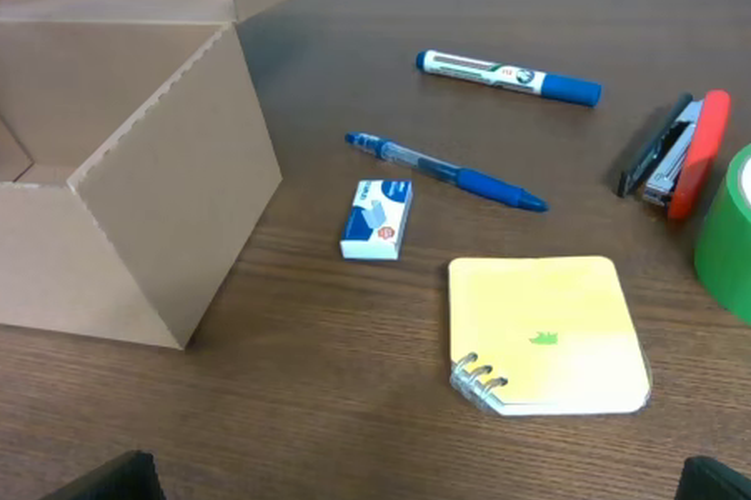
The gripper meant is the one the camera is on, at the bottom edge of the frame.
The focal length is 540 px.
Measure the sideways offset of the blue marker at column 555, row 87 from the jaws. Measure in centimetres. 9.1 right
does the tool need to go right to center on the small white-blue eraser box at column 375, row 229 Nope
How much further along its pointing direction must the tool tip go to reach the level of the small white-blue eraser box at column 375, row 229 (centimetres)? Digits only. 20.3
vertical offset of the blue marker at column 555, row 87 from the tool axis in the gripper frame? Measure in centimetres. 3.7 up
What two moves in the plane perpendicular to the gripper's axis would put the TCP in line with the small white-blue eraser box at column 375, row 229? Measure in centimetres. 2.5 left, 2.4 down
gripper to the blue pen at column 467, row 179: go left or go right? right
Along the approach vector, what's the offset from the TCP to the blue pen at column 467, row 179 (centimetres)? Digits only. 24.4
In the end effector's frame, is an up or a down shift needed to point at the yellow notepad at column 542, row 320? down
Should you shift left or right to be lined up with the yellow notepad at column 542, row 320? right
